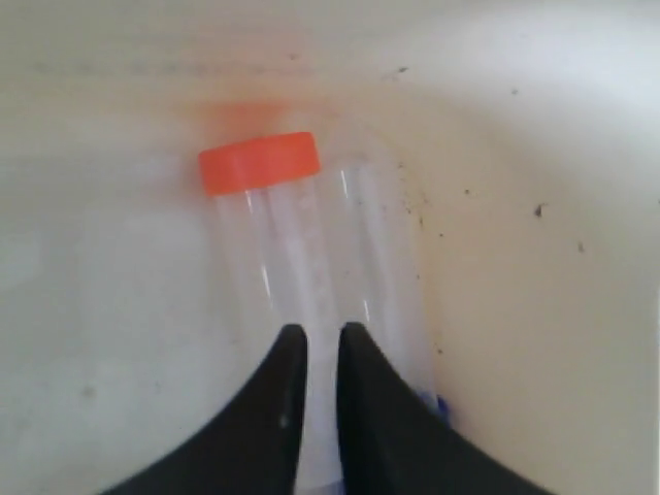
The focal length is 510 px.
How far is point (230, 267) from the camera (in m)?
0.162
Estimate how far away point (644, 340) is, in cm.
11.2
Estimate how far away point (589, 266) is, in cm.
12.0
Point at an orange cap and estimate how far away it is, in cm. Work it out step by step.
Position in the image: (262, 162)
Edges: (202, 176), (316, 149)
Size in the image = sqrt((316 - 202)**2 + (176 - 149)**2) = 117 px
Actual size ~ 3.2 cm
Distance = focal length * actual size / size in the image = 510 * 3.2 / 117 = 13.9 cm
